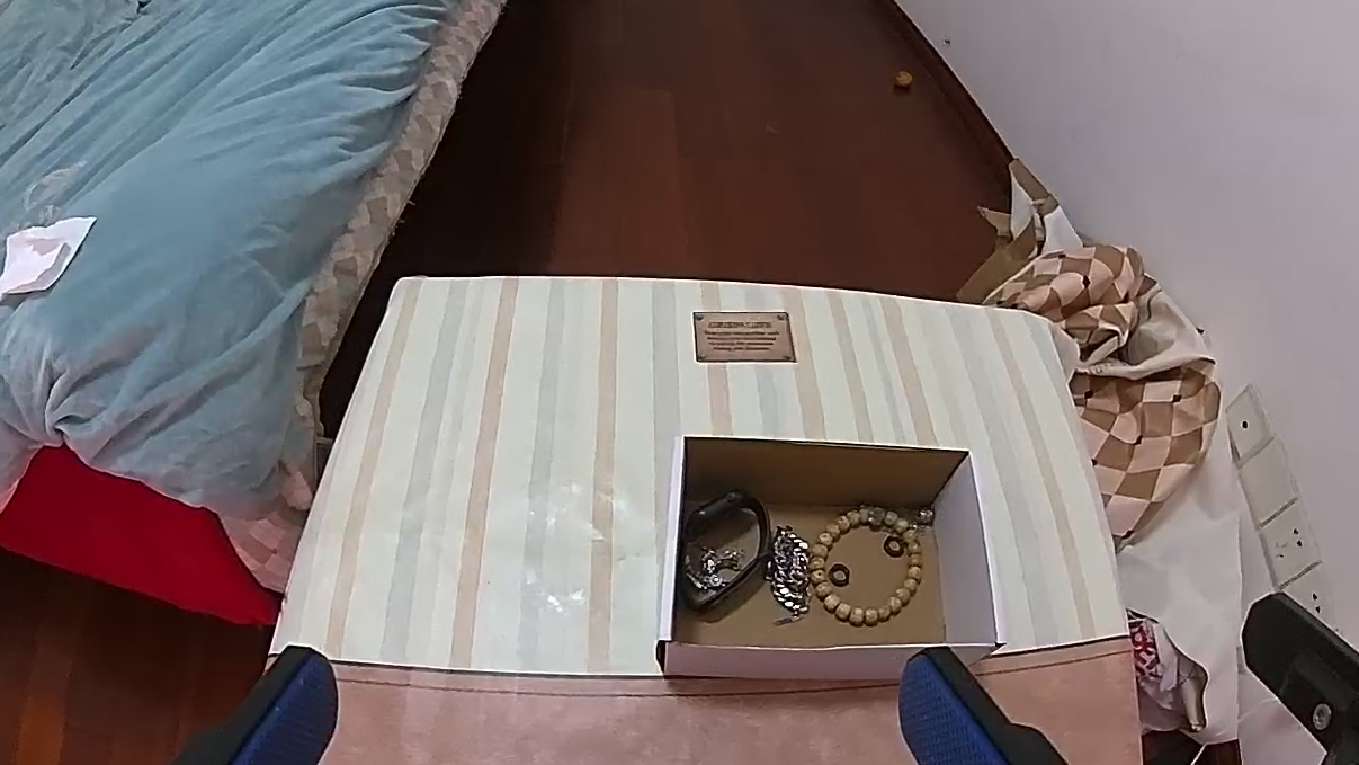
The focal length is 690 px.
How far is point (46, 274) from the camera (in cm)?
37.7
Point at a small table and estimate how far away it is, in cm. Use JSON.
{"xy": [520, 498], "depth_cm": 45.1}
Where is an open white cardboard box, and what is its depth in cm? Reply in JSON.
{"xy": [976, 560], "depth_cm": 34.8}
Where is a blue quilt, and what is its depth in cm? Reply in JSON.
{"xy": [160, 183], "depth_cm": 43.9}
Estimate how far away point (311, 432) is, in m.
0.54
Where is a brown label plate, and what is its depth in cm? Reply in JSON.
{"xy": [745, 337], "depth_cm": 51.4}
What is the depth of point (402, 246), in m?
1.27
